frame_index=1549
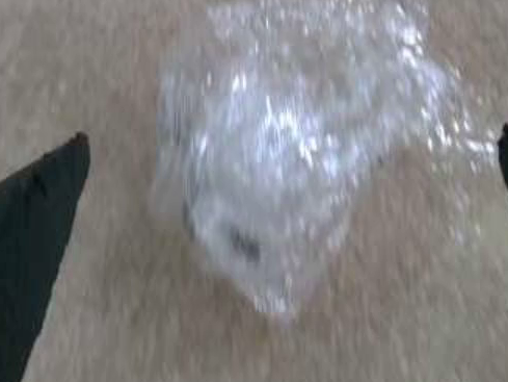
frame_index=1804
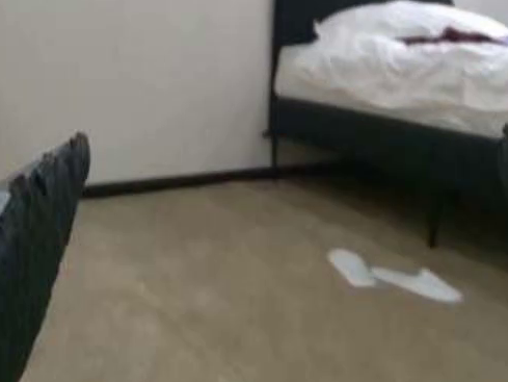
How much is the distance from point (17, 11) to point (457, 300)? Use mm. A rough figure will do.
Taking depth into account, point (17, 11) and point (457, 300) are 1710 millimeters apart.

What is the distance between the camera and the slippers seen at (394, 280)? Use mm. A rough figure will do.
The distance between the lens and the slippers seen at (394, 280) is 1548 millimeters.

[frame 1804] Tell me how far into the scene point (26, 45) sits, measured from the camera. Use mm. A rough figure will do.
Point (26, 45) sits 1939 millimeters from the camera.

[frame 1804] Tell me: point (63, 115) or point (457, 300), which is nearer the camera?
Weighing point (63, 115) against point (457, 300) for camera distance, the nearer is point (457, 300).

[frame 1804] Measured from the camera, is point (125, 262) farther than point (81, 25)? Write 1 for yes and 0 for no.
0

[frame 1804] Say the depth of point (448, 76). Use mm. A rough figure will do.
From where the picture was taken, point (448, 76) is about 1746 millimeters away.

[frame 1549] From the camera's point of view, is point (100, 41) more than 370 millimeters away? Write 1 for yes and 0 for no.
0

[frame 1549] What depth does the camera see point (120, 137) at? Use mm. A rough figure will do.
Point (120, 137) is at a depth of 239 millimeters.

